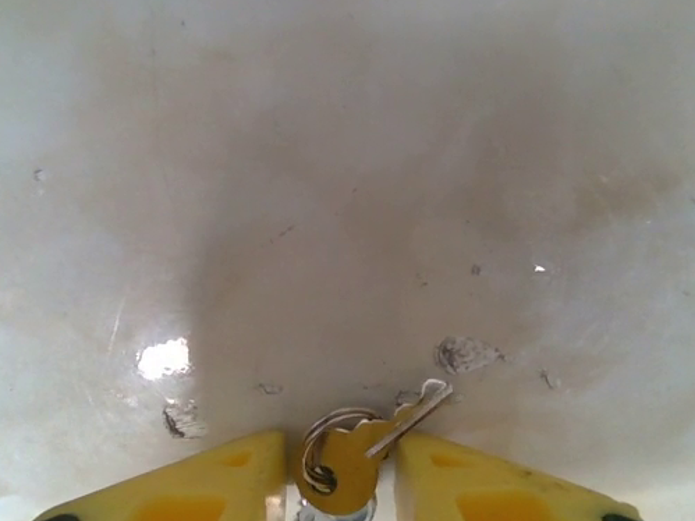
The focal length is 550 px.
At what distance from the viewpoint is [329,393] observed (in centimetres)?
8.8

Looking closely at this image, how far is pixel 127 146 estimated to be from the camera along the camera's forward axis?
7.4 cm

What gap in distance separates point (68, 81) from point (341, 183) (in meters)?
0.039

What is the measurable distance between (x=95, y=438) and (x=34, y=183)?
45mm

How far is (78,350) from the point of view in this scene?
0.284 feet

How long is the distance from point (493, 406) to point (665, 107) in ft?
0.161

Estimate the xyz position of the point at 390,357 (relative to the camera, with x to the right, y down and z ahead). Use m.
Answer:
(0.007, 0.015, 0.085)

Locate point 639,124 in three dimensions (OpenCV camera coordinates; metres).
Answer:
(0.038, -0.018, 0.070)

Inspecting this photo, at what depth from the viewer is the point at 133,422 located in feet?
0.300

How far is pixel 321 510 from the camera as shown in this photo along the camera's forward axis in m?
0.089

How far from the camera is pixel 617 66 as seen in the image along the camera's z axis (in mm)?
68

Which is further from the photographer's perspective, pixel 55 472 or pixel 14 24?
pixel 55 472

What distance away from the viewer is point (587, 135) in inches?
2.80

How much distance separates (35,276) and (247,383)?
3.6 centimetres

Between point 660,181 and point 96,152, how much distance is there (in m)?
0.077

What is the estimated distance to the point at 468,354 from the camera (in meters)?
0.084

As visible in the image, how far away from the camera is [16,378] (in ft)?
0.292

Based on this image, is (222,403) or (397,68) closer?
(397,68)

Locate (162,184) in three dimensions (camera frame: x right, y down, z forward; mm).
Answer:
(-26, -11, 76)

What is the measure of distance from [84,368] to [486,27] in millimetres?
78
